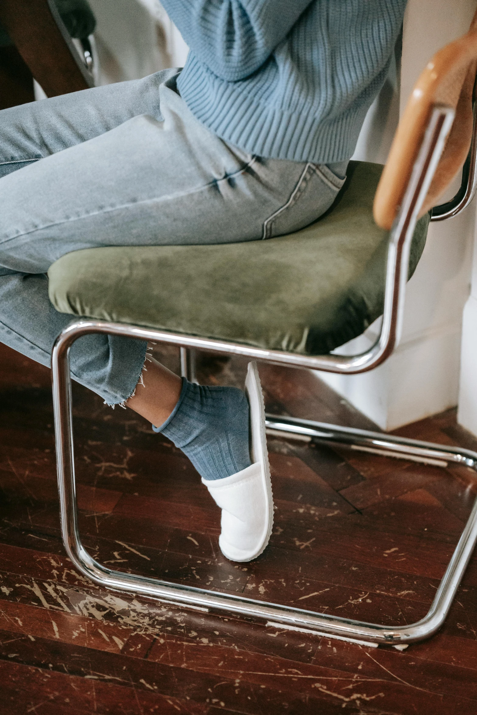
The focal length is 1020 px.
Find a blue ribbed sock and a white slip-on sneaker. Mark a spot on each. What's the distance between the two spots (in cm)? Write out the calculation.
Blue ribbed sock: pixel (211, 429), depth ≈ 130.1 cm
White slip-on sneaker: pixel (247, 488), depth ≈ 130.3 cm
Difference across the image ≈ 8.8 cm
Depth difference = 130.3 - 130.1 = 0.2 cm
Straight-line distance = √(difference across the image² + depth difference²) = √(8.8² + 0.2²) = 8.8 cm
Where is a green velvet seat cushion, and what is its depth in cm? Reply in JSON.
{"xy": [248, 279], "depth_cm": 107.9}
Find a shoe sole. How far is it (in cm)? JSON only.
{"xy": [260, 448], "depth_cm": 131.9}
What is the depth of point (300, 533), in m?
1.415
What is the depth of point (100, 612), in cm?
128.7
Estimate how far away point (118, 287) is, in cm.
108.4
